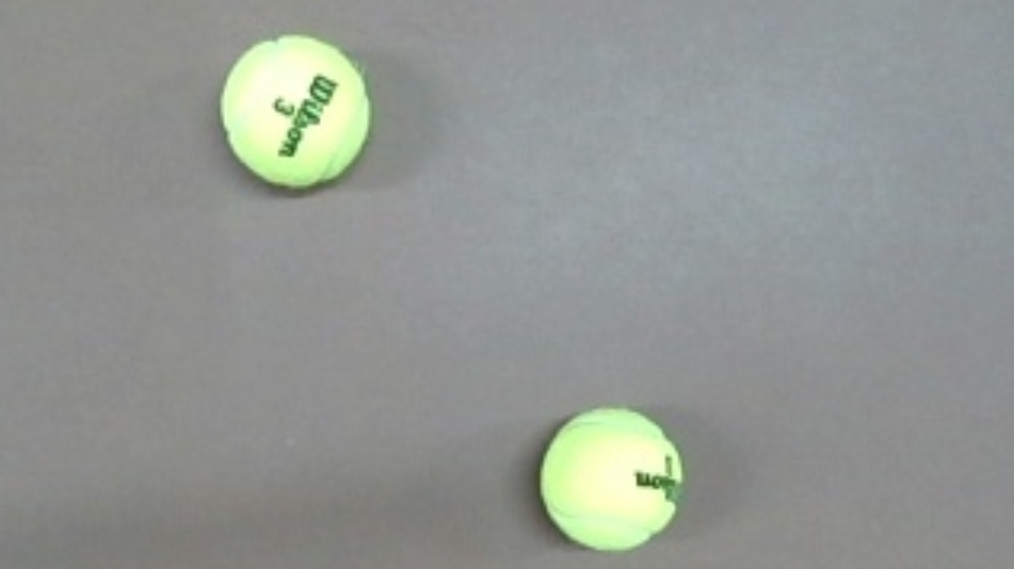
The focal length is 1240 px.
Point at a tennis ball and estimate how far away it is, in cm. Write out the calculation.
Pixel: (295, 100)
Opposite edges: (295, 36), (295, 187)
Size in pixels = 187 − 36 = 151 px
Physical size ≈ 6.7 cm
Distance from the camera = focal length × physical size ÷ size in pixels = 1240 × 6.7 ÷ 151 = 55.0 cm
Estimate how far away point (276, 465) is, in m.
0.635
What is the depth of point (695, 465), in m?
0.636
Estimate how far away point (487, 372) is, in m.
0.630
